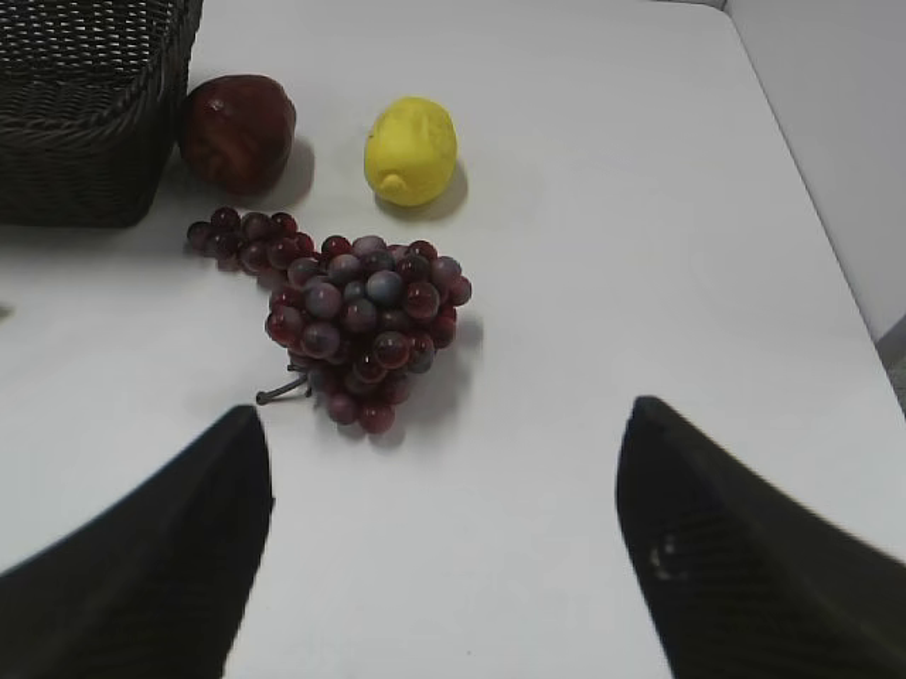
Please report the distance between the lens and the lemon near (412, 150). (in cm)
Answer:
Estimated at 44.2 cm.
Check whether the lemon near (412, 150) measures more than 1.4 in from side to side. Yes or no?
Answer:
Yes
